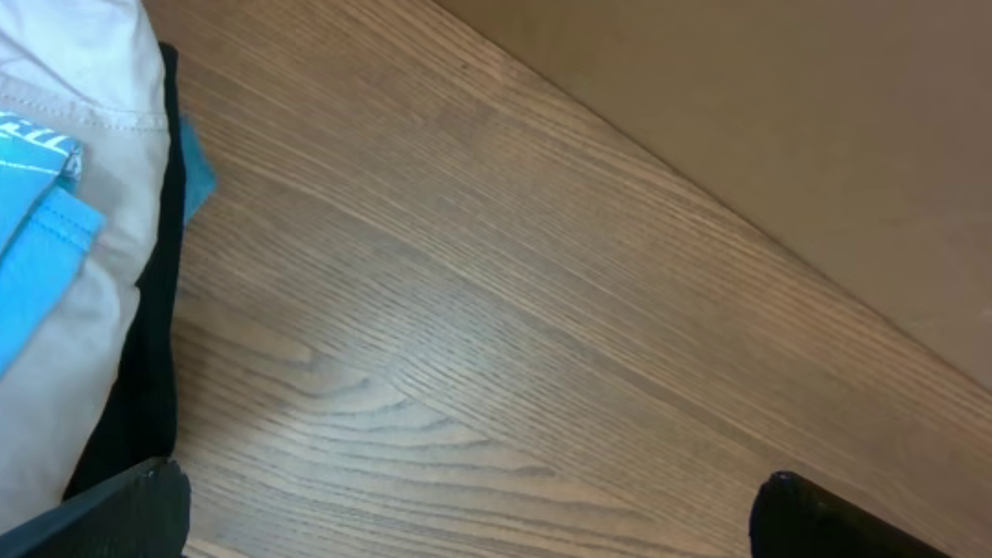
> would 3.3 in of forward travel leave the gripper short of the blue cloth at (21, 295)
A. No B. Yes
B
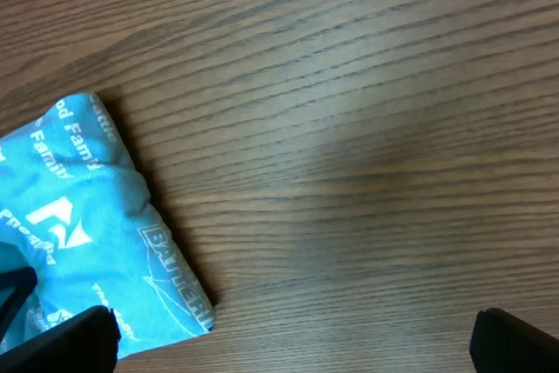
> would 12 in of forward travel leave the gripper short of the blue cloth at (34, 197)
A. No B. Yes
A
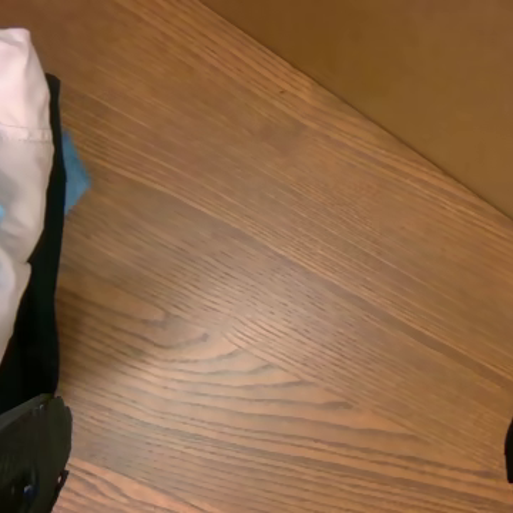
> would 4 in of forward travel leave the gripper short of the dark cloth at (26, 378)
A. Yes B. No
A
